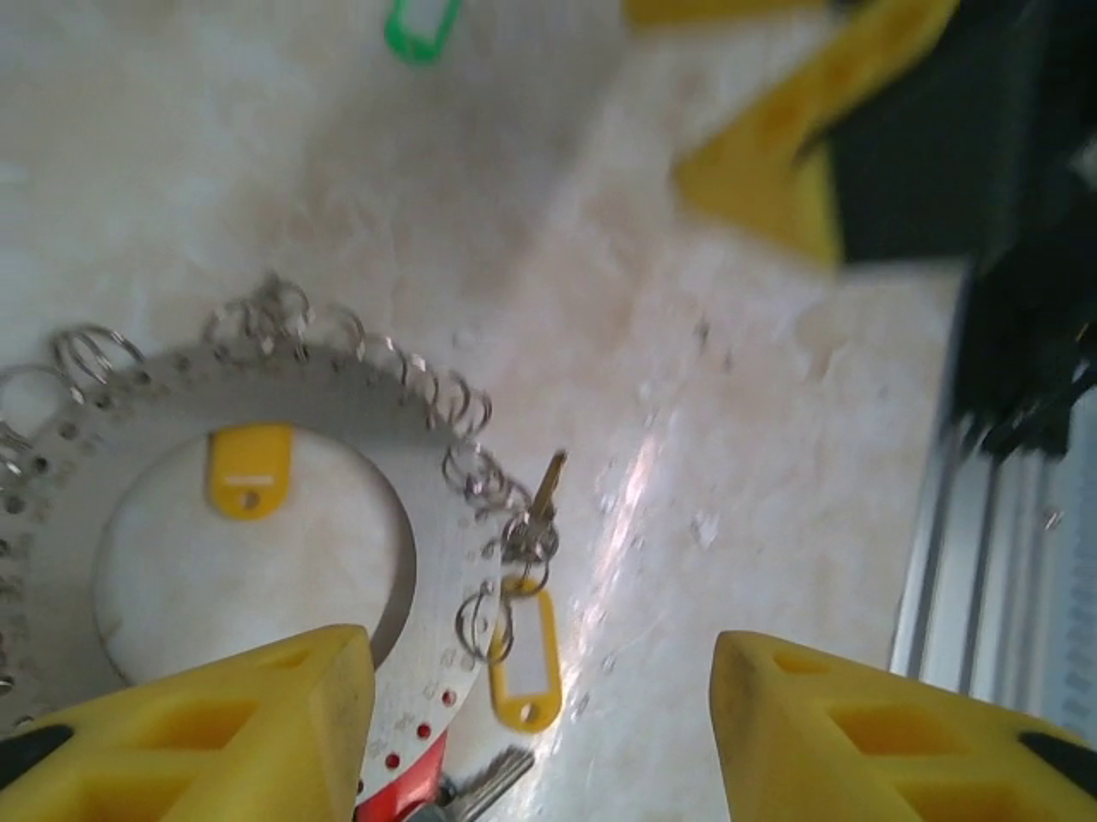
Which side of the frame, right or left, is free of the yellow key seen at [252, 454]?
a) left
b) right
b) right
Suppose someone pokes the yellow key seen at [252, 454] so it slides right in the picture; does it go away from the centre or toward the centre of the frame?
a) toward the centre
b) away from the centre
a) toward the centre
